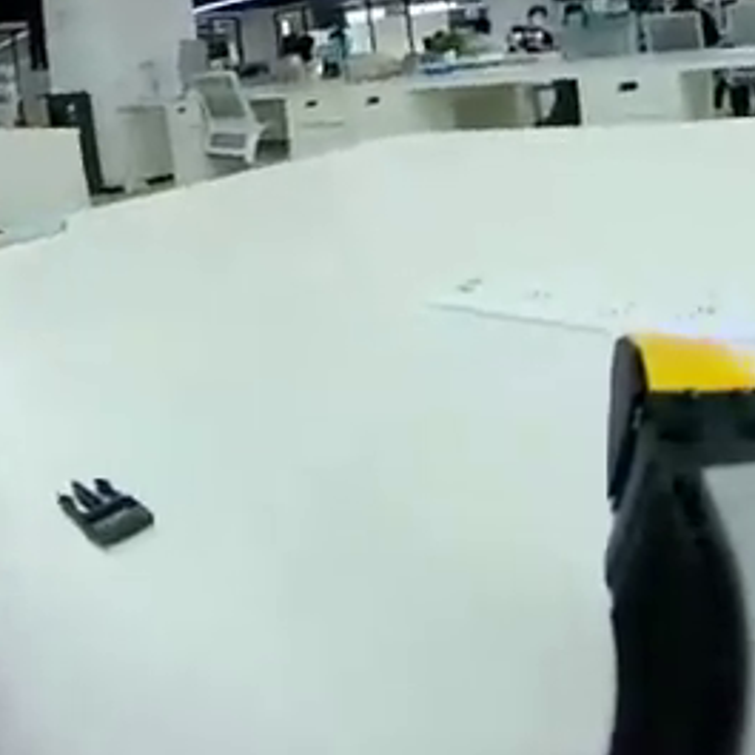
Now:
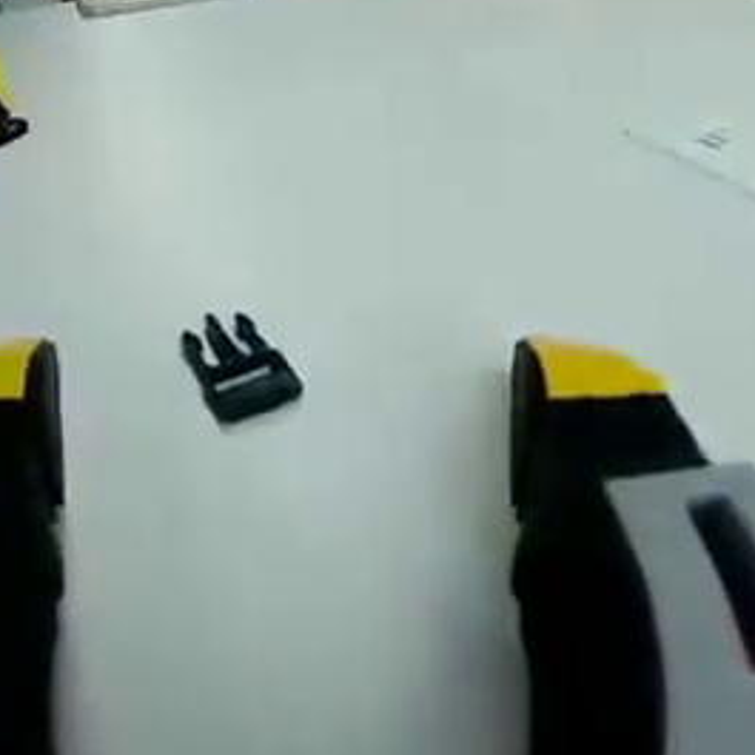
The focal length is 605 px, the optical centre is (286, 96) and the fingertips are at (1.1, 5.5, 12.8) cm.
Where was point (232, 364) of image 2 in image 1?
[99, 510]
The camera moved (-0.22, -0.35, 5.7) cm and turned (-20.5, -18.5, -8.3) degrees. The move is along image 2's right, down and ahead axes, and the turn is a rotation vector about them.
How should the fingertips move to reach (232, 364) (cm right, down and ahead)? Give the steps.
Same point in image 1: (99, 510)
Lens distortion: too large to triangulate
Estimated depth ~ 12.4 cm
Right of the camera ~ -1.2 cm
Down from the camera ~ 5.9 cm
Offset = (right, down, depth) - fingertips = (-1.2, 5.9, 12.4) - (1.1, 5.5, 12.8) = (-2.3, 0.4, -0.4) cm
If I closed now, would that point be between the fingertips? maybe
